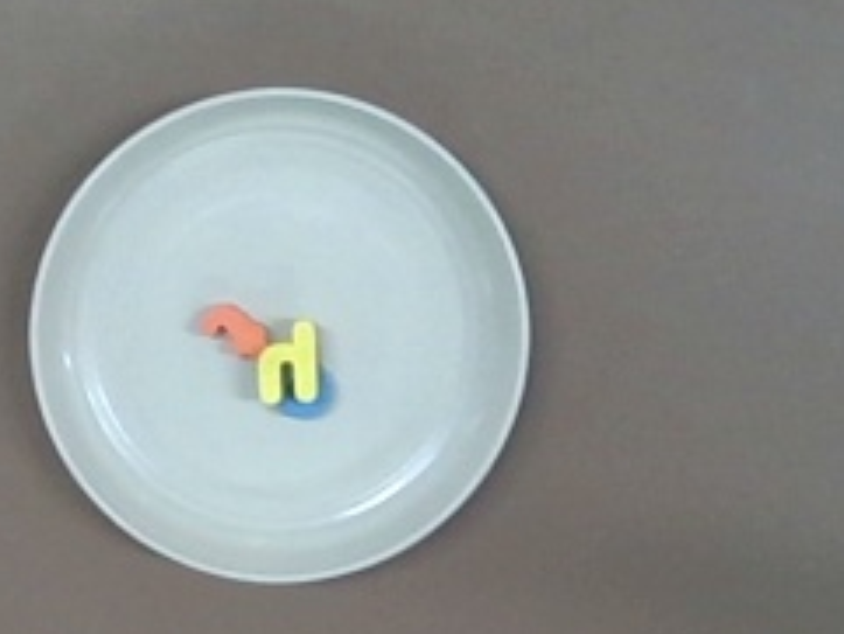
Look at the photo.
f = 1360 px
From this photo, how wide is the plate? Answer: approx. 19.9 cm
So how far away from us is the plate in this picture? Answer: approx. 54.4 cm
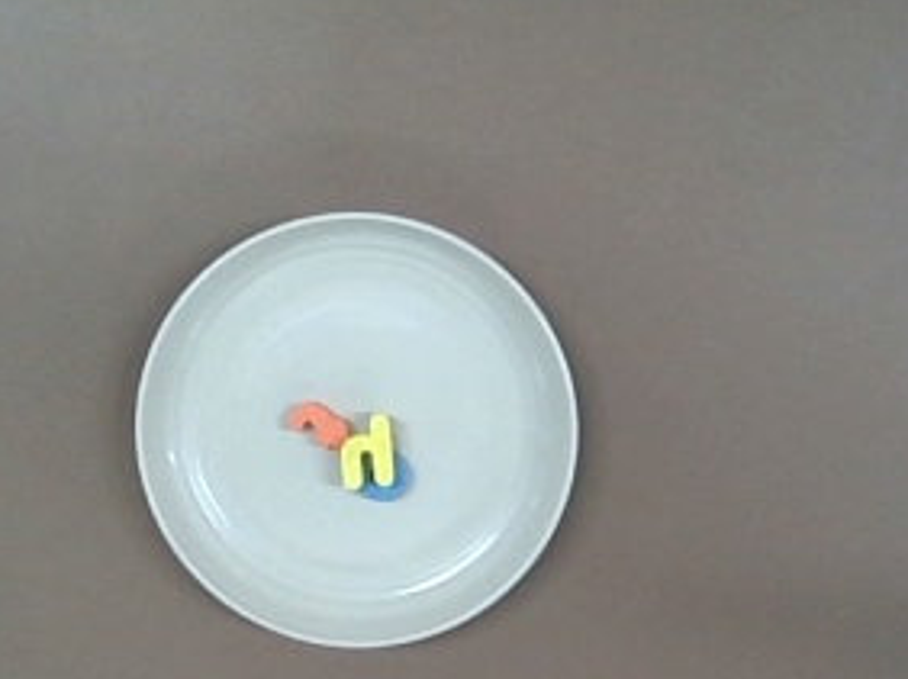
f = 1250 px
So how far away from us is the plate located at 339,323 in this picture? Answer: approx. 56.8 cm
